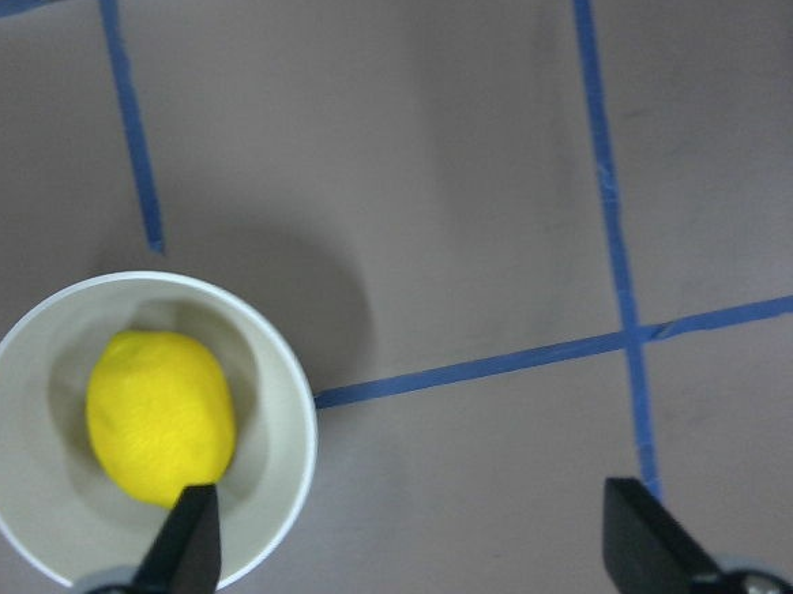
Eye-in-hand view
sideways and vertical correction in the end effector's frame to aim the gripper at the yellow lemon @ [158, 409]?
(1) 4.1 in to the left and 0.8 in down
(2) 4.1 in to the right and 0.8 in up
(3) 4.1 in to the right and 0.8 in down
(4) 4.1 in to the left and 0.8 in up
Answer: 1
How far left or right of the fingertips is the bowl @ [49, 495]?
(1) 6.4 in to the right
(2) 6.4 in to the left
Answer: 2
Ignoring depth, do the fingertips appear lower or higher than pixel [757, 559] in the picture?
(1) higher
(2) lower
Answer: 1
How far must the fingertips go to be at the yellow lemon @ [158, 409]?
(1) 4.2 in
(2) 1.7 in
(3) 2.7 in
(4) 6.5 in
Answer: 4
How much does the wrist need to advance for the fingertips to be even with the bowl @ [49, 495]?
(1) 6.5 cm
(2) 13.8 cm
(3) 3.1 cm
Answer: 2
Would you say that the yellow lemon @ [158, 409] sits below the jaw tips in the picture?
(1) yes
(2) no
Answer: 2
